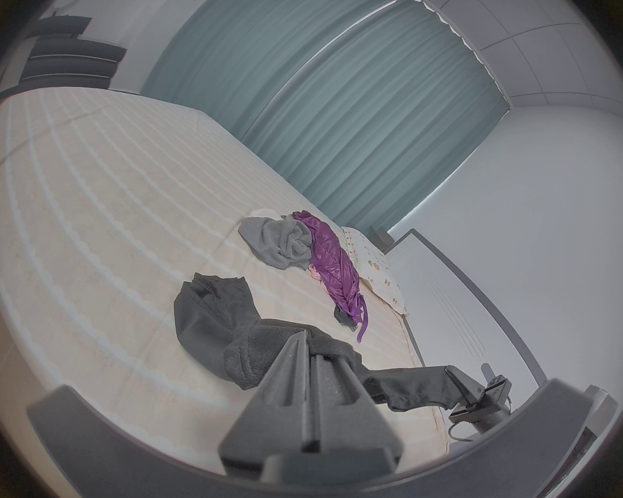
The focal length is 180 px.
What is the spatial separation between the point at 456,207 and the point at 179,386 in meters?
1.719

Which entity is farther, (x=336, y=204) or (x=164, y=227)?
(x=336, y=204)

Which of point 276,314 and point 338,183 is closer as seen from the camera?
point 276,314

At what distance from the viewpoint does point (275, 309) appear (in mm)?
366

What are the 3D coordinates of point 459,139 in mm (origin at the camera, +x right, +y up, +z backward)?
(1478, 1086, -1249)

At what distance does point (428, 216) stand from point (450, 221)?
264 millimetres

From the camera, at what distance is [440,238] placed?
1114mm

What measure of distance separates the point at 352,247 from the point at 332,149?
0.930 m

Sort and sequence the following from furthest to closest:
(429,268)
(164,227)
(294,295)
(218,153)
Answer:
1. (429,268)
2. (218,153)
3. (294,295)
4. (164,227)

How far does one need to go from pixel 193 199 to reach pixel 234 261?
211mm

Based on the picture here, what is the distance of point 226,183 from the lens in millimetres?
576

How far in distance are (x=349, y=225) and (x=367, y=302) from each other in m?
1.141

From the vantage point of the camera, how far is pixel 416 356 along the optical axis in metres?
0.700

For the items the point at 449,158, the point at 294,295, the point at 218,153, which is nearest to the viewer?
the point at 294,295

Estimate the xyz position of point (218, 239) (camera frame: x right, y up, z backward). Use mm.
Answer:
(-217, 23, -381)

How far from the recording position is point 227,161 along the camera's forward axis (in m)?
0.716

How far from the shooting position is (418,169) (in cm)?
145.0

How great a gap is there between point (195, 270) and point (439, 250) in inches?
52.77

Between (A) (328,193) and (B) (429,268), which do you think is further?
(A) (328,193)

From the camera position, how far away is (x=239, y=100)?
1246 millimetres

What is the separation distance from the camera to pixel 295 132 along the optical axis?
138.6cm

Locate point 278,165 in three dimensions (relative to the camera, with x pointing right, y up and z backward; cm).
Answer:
(-30.4, 77.2, -153.1)

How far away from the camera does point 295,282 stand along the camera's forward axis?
19.33 inches
